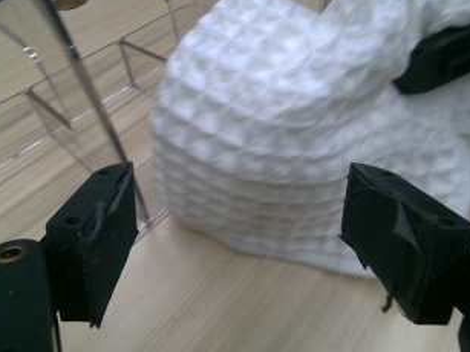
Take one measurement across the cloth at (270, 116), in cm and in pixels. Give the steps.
Physical size ~ 14.4 cm
Edge pixels: (156, 105), (458, 136)
Size in the image = sqrt((458 - 156)**2 + (136 - 105)**2) = 304 px
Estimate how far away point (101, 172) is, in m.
0.094
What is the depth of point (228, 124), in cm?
13.7
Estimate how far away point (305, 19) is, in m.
0.138
